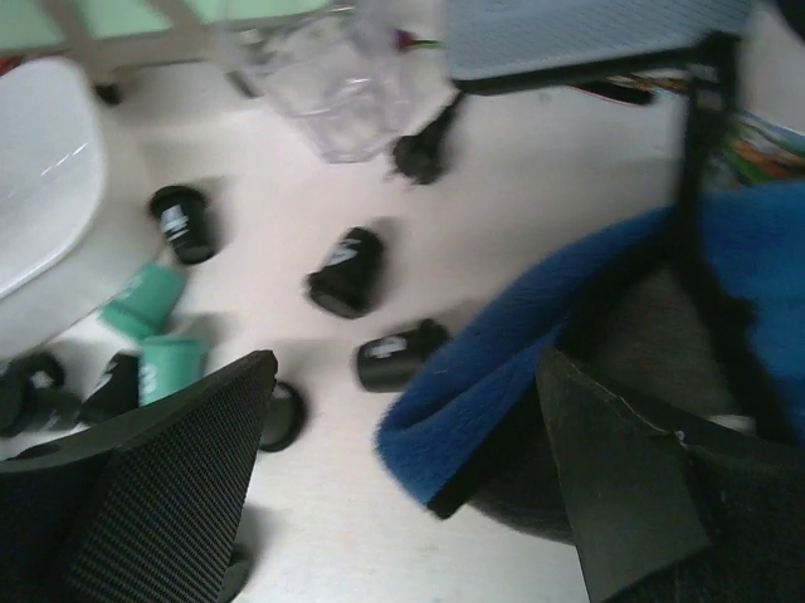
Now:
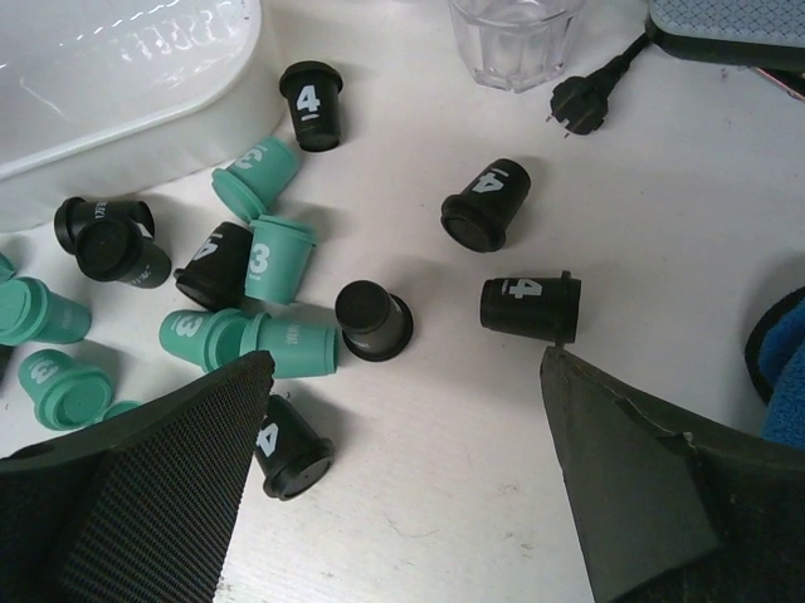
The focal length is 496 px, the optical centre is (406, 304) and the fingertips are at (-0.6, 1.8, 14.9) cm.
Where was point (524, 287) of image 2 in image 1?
[388, 345]
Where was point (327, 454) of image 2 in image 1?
[241, 559]
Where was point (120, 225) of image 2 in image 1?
[15, 382]
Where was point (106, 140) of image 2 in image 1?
out of view
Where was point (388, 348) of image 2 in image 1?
[282, 436]
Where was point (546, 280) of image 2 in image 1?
[409, 333]
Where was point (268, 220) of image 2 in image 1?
[153, 340]
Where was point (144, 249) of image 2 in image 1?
[40, 399]
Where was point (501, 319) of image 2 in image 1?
[379, 381]
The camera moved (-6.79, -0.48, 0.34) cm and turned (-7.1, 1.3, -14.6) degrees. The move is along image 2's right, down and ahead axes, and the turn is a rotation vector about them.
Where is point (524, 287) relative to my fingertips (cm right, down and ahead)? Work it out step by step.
Match in image 1: (388, 345)
Lens distortion: small
With the camera's turn undone = (388, 345) rotated by (7.1, -1.3, 14.6) degrees = (375, 277)
Disparity in x = 375 - 524 = -149 px
Pixels from centre = 375 - 406 = -31 px
Depth = (focal length * move right - pixels from centre * move ahead) / disparity = (496 * (-6.79) - (-31) * 0.34) / (-149) = (-3367.84 - (-10.54)) / (-149) = -3357.3 / (-149) = 22.5 cm
Right of the camera = (x - centre x) * depth / focal length = (524 - 406) * 22.5 / 496 = 5.4 cm
Down from the camera = (y - centre y) * depth / focal length = (287 - 304) * 22.5 / 496 = -0.8 cm
Offset = (right, down, depth) - fingertips = (5.4, -0.8, 22.5) - (-0.6, 1.8, 14.9) = (6.0, -2.6, 7.6) cm
Between the fingers? no
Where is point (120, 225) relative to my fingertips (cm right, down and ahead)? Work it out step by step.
Match in image 1: (15, 382)
Lens distortion: small
With the camera's turn undone = (15, 382) rotated by (7.1, -1.3, 14.6) degrees = (-3, 217)
Disparity in x = -3 - 120 = -123 px
Pixels from centre = -3 - 406 = -409 px
Depth = (focal length * move right - pixels from centre * move ahead) / disparity = (496 * (-6.79) - (-409) * 0.34) / (-123) = (-3367.84 - (-139.06)) / (-123) = -3228.78 / (-123) = 26.3 cm
Right of the camera ≈ -15.4 cm
Down from the camera ≈ -4.3 cm
Offset = (right, down, depth) - fingertips = (-15.4, -4.3, 26.3) - (-0.6, 1.8, 14.9) = (-14.8, -6.1, 11.4) cm
Between the fingers? no
